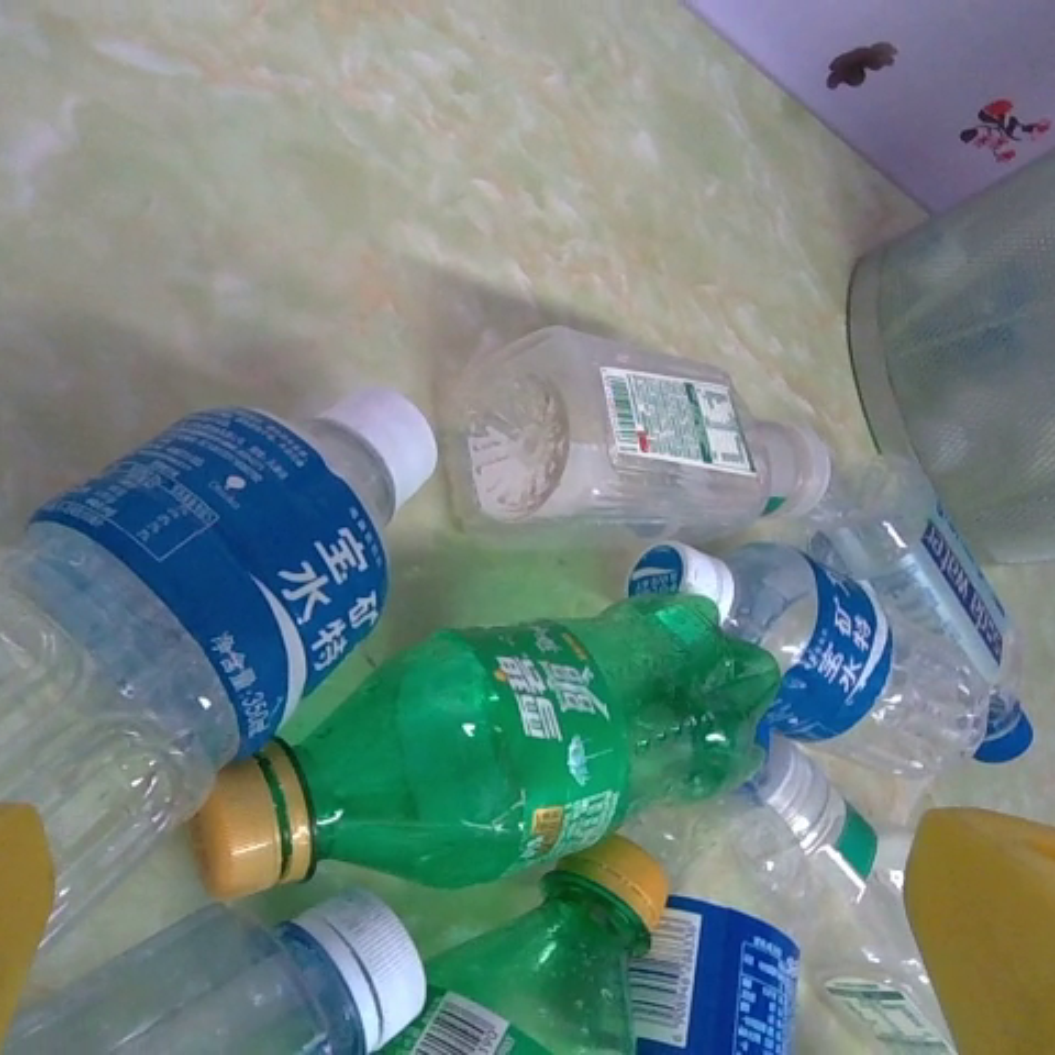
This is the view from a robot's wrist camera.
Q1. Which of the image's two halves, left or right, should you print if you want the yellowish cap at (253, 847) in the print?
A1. left

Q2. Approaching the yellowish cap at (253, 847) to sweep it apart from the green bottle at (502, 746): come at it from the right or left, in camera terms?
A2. right

